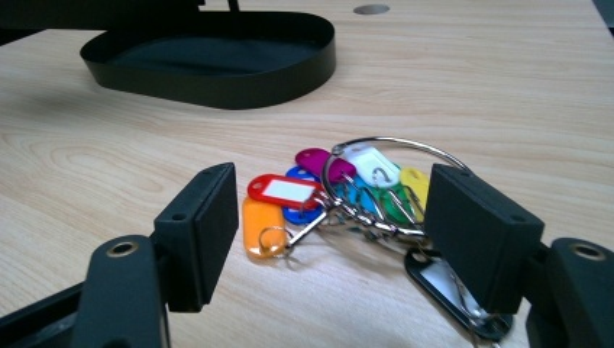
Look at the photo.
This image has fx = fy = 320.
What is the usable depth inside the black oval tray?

2.8 cm.

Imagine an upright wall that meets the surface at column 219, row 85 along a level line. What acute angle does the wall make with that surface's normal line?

90°.

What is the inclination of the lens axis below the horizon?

42°.

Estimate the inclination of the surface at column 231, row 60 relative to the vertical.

90°.

